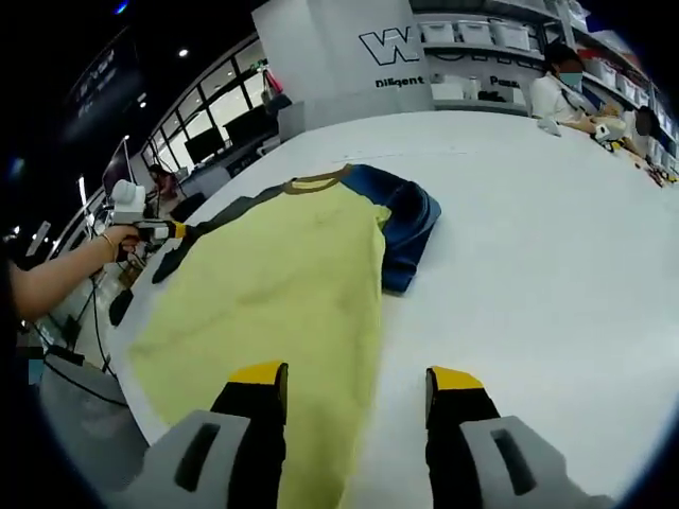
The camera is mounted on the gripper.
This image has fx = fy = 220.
1. Estimate the real-world distance between point (240, 301) and point (280, 233). In cm, please. Answer in JSON.
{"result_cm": 10.6}
2. please estimate depth for point (377, 119)
In cm, please. Answer in JSON.
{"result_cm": 77.2}
3. distance from camera to point (451, 308), in cm? Answer in JSON.
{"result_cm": 14.9}
4. Give me the range from the camera to point (240, 301). In cm, please. Answer in JSON.
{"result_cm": 20.7}
5. What's the z-distance of point (442, 117) from the camera, in cm? Answer in JSON.
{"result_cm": 61.8}
6. How far away does point (215, 191) sit from the point where this was shot, in cm? Answer in JSON.
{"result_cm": 193.0}
7. Give me the direct distance from point (350, 306) to point (377, 119). In cm, please. Answer in JSON.
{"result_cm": 88.0}
